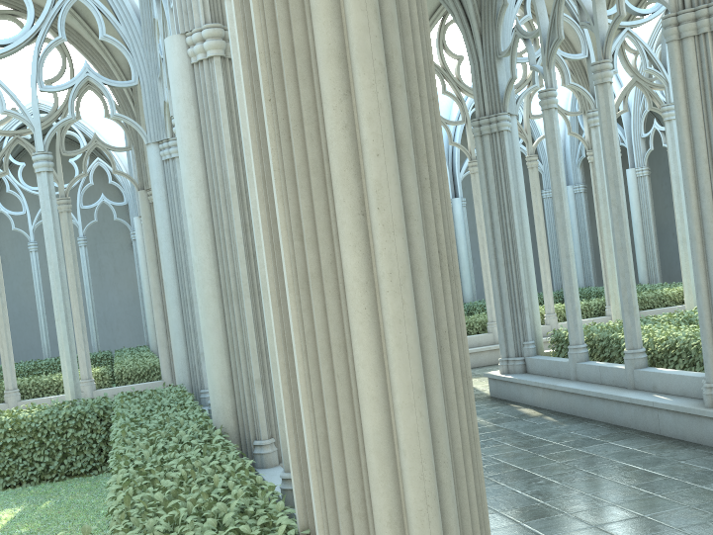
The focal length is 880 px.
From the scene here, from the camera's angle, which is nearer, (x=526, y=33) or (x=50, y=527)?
(x=50, y=527)

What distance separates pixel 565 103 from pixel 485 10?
55.7 ft

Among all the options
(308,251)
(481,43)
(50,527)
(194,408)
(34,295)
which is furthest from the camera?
(34,295)

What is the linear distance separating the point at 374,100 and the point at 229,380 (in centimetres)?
423

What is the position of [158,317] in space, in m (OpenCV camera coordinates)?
(-3.59, 0.92, 15.85)

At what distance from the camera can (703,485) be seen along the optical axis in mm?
6968

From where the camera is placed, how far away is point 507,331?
499 inches

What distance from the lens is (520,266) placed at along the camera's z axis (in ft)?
41.0

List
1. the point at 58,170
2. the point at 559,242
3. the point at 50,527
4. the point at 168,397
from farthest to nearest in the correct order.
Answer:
the point at 58,170
the point at 559,242
the point at 168,397
the point at 50,527

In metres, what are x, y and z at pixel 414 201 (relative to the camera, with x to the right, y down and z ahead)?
(0.22, -0.25, 3.29)

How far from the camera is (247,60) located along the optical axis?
12.3 feet

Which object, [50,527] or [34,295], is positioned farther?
[34,295]

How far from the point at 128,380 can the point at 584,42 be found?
986 centimetres

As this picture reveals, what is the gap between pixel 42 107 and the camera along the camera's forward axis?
23.6 m

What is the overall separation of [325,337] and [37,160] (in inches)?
351

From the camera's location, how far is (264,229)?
148 inches

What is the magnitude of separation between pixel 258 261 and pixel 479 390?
8.97 metres

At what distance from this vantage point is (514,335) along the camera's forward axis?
12.6 m

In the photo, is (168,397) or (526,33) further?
(526,33)

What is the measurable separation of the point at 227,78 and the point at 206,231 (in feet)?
4.00

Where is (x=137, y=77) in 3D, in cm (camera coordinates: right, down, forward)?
(-284, -247, 1147)

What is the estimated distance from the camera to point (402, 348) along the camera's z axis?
3.15 meters

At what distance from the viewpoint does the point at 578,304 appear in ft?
36.8
